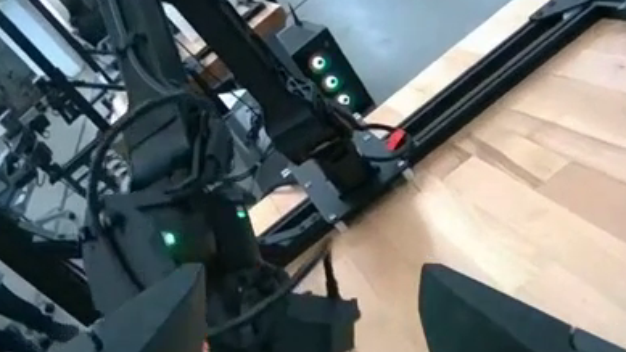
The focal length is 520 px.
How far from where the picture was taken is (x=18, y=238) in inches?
22.20

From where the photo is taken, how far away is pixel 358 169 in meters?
0.664

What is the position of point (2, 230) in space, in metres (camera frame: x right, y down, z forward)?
(-0.348, 0.061, 0.555)

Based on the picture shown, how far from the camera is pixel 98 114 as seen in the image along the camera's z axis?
6.428 ft

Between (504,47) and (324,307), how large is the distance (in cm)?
50.3

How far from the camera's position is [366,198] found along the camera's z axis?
25.85 inches

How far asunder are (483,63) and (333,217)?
291mm

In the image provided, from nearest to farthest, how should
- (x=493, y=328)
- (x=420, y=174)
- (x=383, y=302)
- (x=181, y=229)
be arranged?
(x=493, y=328), (x=181, y=229), (x=383, y=302), (x=420, y=174)

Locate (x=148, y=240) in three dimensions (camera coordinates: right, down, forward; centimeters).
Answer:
(-9.7, 3.8, 30.0)

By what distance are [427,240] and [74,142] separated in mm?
1714

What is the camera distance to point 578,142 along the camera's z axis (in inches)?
21.48

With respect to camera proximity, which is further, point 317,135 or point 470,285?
point 317,135

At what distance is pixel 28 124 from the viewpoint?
1.909 metres

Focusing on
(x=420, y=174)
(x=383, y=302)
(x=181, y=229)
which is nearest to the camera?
(x=181, y=229)

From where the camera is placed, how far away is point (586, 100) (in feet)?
1.920

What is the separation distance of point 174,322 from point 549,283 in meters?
0.432

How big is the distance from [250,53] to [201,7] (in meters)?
0.071

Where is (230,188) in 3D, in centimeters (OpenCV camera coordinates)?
(-5.6, 0.9, 35.1)

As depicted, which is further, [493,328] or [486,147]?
[486,147]

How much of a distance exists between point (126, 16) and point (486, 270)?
38.2cm

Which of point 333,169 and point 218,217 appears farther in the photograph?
point 333,169

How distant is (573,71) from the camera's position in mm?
632

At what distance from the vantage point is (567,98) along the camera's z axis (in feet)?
1.989
